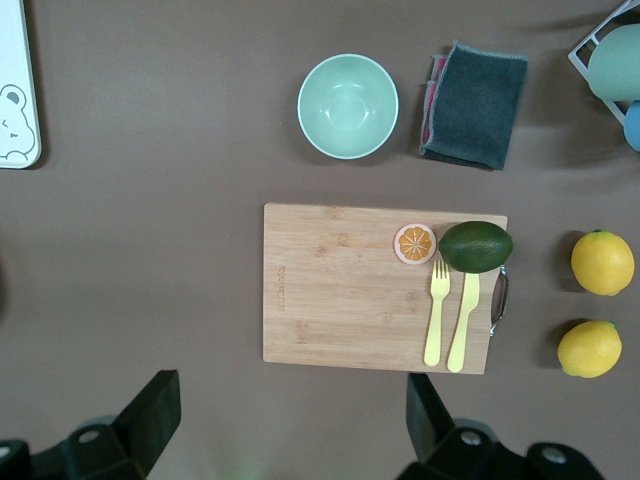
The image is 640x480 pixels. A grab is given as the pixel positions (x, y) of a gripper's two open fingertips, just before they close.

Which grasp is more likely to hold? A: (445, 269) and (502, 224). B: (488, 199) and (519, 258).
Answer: A

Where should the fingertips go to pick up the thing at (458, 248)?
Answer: [[461, 215], [483, 274]]

